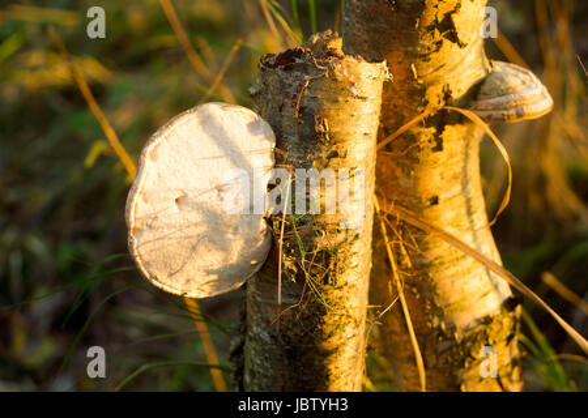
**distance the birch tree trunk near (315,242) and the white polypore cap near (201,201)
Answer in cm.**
That's roughly 8.0 cm.

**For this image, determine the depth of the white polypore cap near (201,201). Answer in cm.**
It's 48.4 cm away.

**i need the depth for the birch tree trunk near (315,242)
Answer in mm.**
Estimated at 507 mm.

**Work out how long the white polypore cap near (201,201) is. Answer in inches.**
Best guess, 4.9 in.

